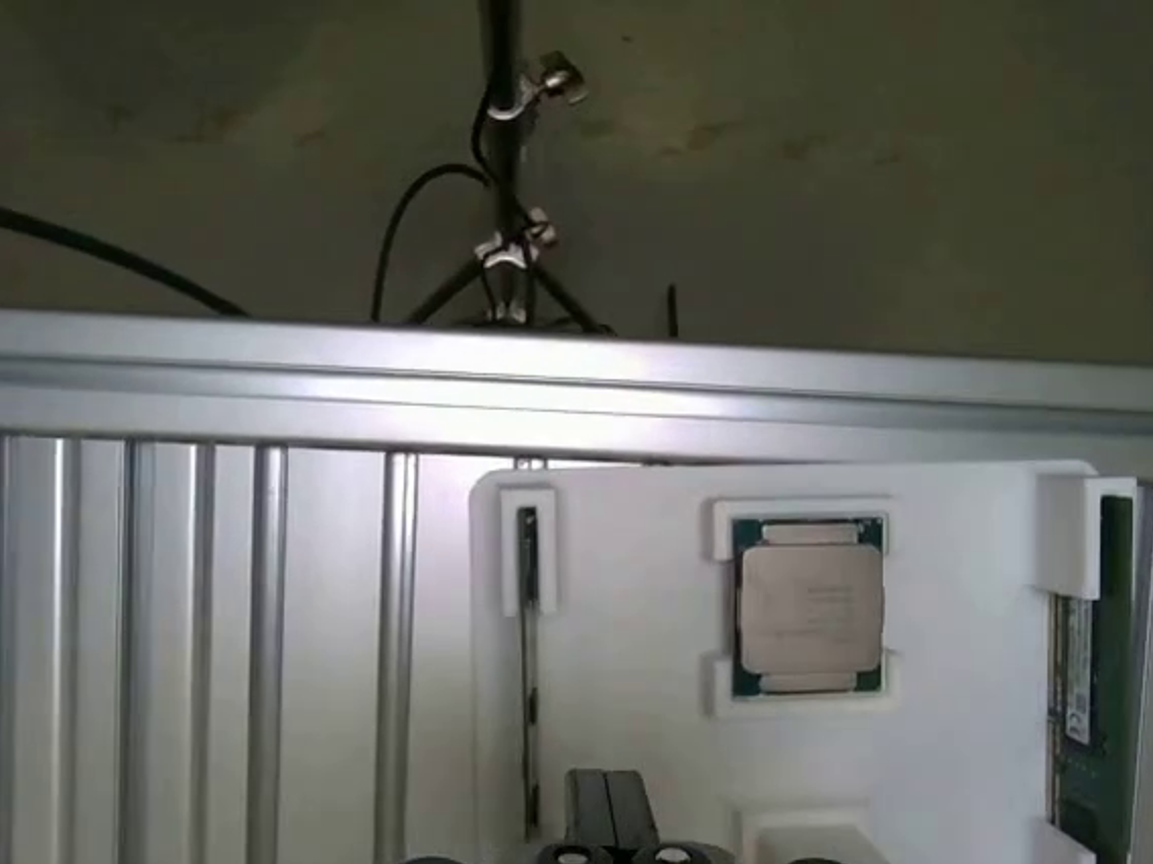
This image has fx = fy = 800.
check: width of the silver processor chip < 0.93 inches? Reply YES or NO.
NO
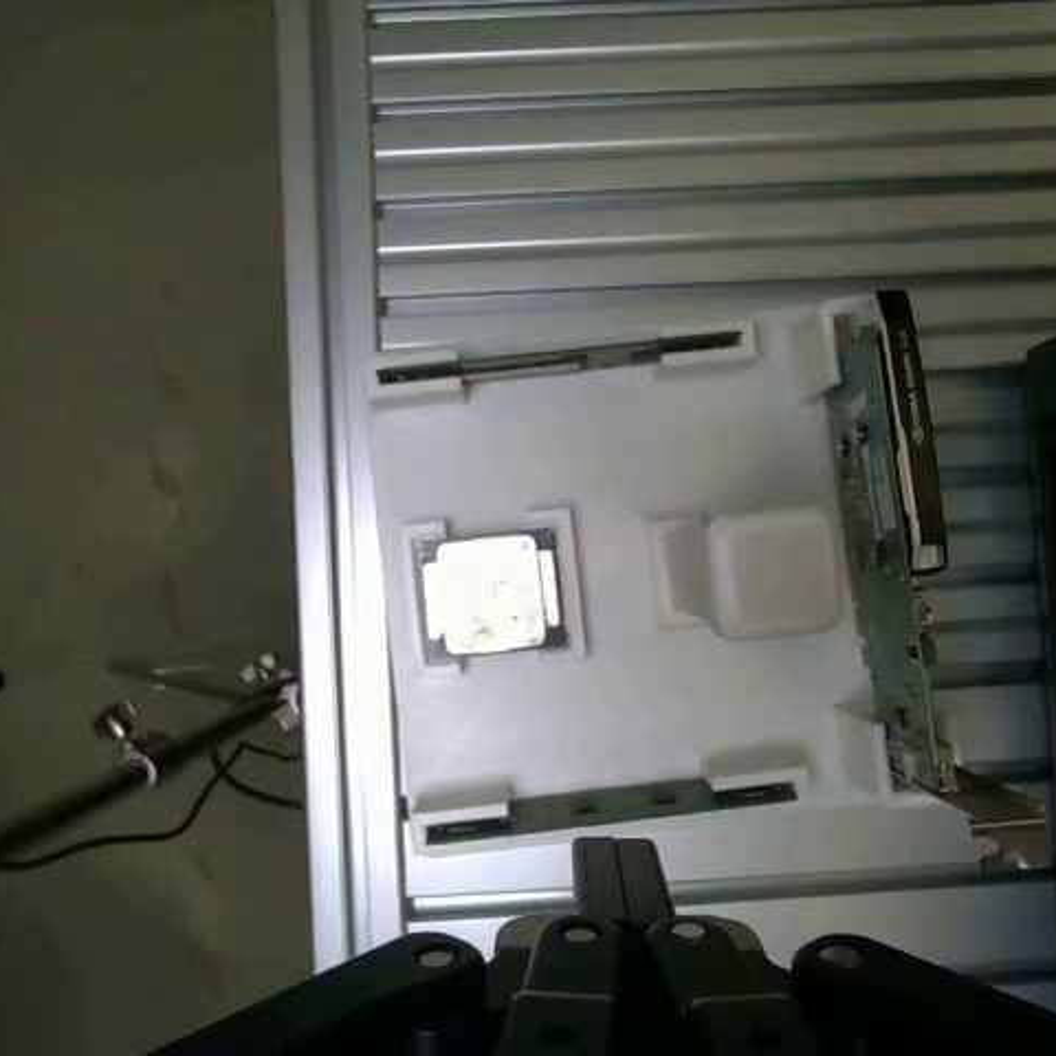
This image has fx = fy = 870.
check: width of the square silver processor chip < 0.8 inches? Reply YES or NO.
NO
